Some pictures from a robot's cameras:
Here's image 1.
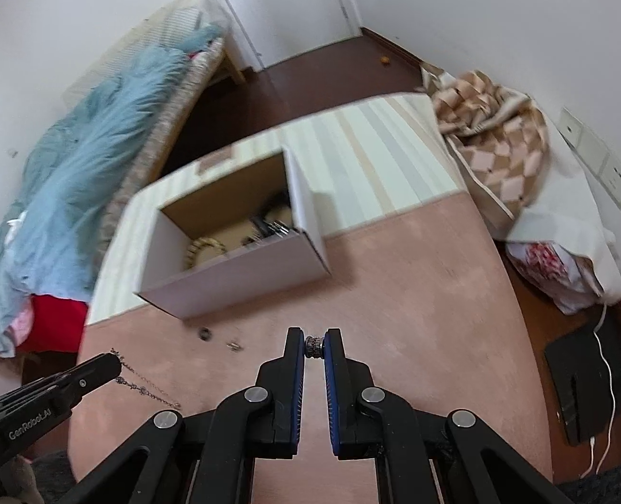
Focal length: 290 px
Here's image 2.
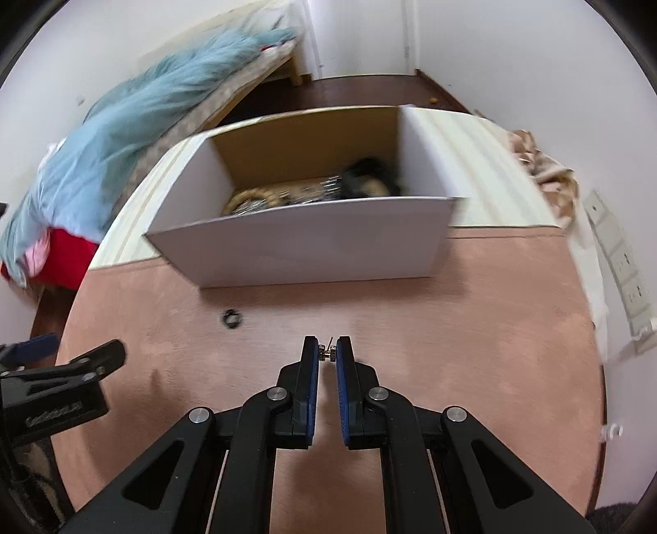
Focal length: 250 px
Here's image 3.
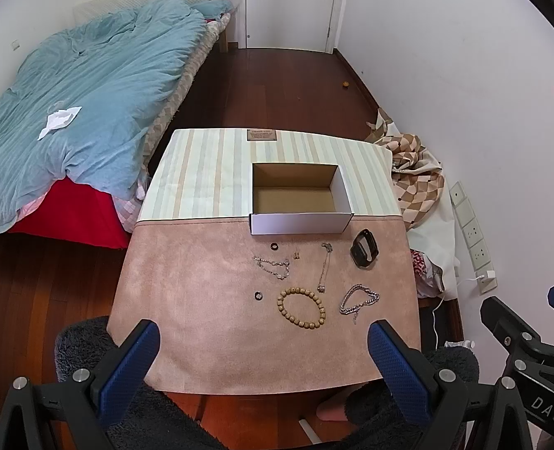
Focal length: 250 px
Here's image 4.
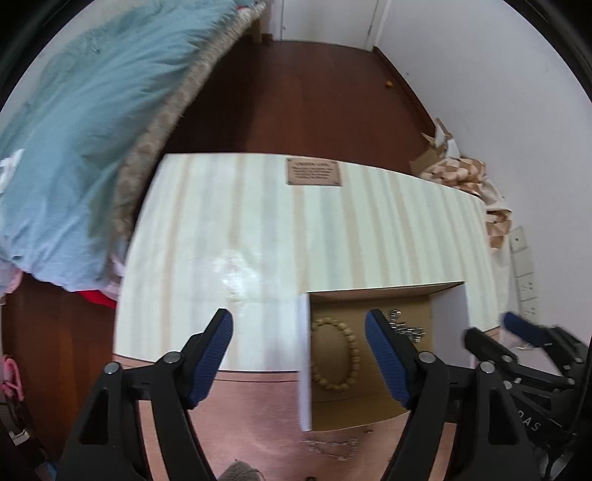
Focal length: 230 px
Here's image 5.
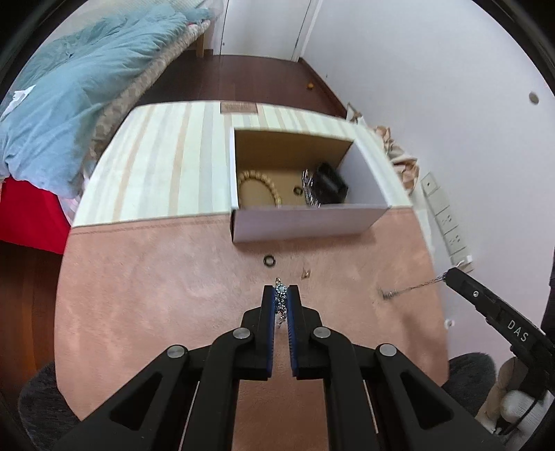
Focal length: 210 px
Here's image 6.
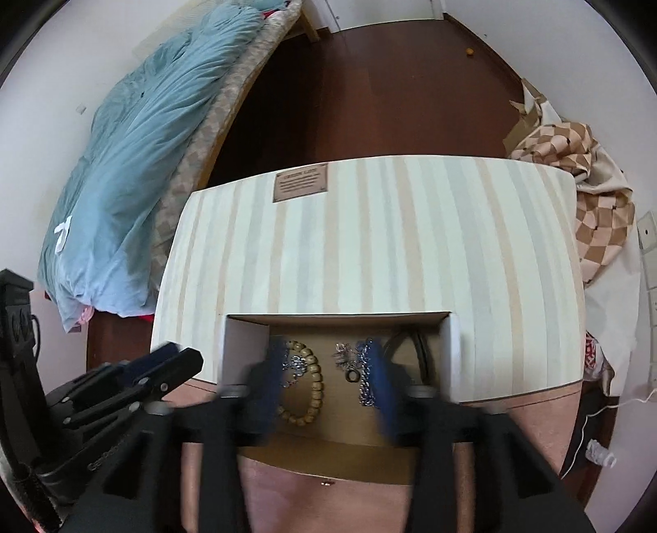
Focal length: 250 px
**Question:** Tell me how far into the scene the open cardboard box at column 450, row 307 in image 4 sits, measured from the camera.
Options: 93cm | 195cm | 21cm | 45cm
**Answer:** 21cm

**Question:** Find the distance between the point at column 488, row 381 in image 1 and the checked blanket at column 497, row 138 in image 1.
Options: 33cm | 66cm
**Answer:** 66cm

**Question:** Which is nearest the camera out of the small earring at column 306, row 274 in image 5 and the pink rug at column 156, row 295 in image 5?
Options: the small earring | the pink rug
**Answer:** the pink rug

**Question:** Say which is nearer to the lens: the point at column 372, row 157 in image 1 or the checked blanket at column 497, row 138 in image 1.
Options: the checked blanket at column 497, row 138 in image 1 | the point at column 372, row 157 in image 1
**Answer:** the point at column 372, row 157 in image 1

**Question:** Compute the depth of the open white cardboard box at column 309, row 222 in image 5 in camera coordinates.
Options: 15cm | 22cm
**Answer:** 22cm

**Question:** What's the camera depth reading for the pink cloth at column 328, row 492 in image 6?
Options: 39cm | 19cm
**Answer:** 19cm

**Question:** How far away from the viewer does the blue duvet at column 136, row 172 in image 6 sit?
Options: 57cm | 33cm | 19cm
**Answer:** 33cm

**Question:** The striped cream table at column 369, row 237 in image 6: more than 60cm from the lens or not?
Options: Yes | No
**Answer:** No

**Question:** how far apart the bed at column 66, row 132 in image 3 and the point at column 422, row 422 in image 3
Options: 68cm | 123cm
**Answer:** 68cm

